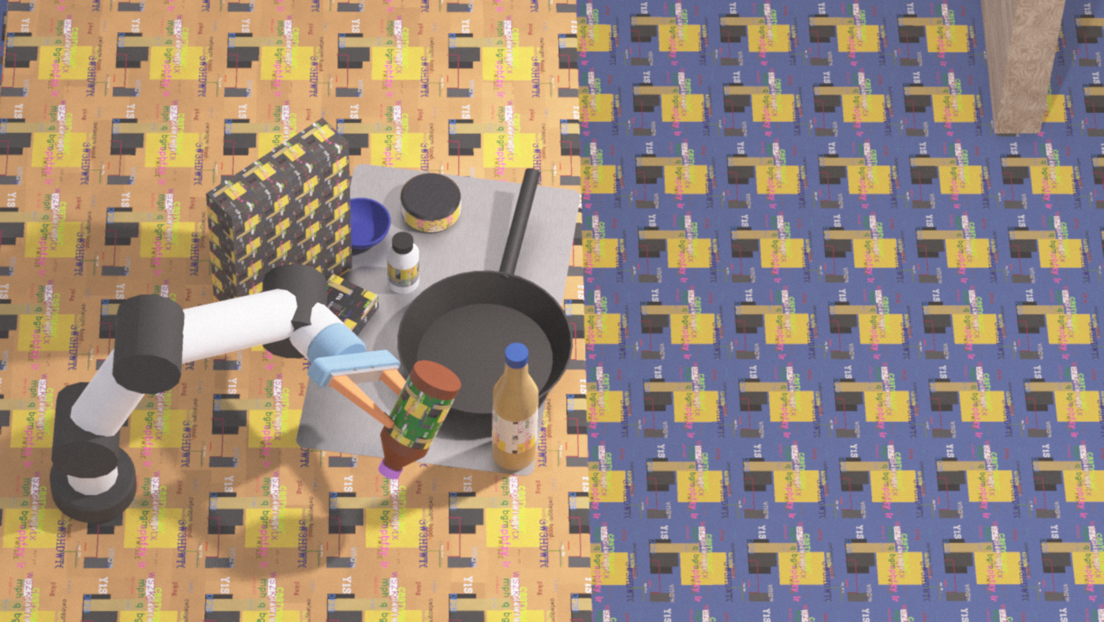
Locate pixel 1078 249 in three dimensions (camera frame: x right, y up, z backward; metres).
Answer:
(0.892, 0.105, -6.868)

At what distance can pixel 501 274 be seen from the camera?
558.7cm

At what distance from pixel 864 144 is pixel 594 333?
621mm

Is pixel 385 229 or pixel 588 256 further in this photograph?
pixel 588 256

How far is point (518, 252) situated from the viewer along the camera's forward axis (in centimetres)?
560.8

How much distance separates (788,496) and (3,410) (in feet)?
5.124

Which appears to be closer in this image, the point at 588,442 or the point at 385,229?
the point at 385,229

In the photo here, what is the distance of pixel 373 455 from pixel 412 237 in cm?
31.4

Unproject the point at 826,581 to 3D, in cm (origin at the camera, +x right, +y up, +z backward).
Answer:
(43.7, -43.1, -646.5)

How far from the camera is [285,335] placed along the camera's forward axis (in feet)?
17.602

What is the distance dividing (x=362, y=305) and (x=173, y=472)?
35.9cm

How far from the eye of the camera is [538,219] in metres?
5.701

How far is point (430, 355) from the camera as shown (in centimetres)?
555.3

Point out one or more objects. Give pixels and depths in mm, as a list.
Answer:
- bottle (403, 264): 5565 mm
- can (430, 202): 5670 mm

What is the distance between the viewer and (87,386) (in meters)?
5.240

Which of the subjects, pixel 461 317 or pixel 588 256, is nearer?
pixel 461 317

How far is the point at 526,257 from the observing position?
222.85 inches

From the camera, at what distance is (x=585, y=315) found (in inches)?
266.27
